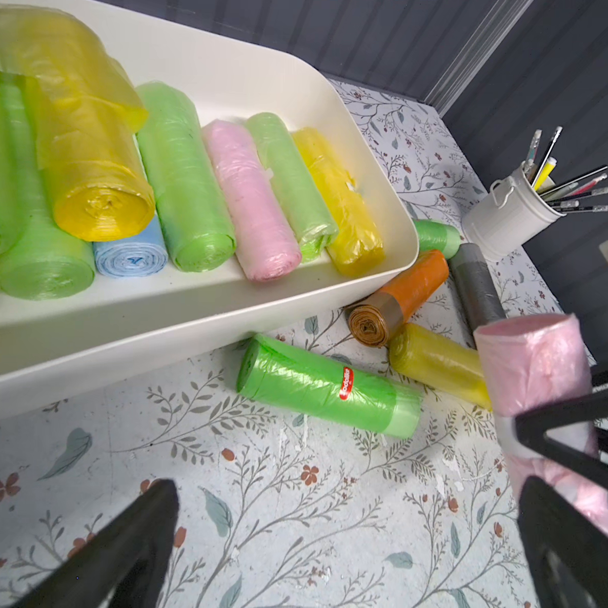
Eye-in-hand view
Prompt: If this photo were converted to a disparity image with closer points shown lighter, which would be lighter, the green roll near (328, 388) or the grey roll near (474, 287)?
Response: The green roll.

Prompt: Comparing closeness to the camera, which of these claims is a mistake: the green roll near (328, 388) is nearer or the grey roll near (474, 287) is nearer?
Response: The grey roll is nearer.

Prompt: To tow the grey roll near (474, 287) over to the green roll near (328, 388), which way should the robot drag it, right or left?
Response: Left.

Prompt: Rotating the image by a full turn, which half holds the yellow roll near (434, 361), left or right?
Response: Right.

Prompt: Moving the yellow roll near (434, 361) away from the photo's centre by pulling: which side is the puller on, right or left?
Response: Right.

